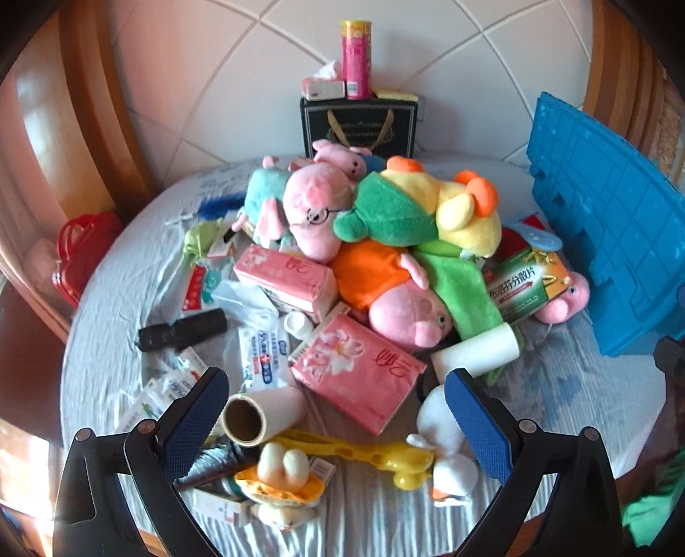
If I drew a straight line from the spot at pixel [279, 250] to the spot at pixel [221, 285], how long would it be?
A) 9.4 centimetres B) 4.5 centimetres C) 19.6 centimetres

A)

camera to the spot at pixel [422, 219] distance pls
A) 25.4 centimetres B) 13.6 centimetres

A)

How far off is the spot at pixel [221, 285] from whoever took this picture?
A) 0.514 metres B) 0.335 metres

B)

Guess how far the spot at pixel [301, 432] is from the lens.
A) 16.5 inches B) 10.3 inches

B)

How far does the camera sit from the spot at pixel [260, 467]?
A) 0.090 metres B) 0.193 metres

B)

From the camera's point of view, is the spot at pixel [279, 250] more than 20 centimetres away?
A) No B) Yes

B)

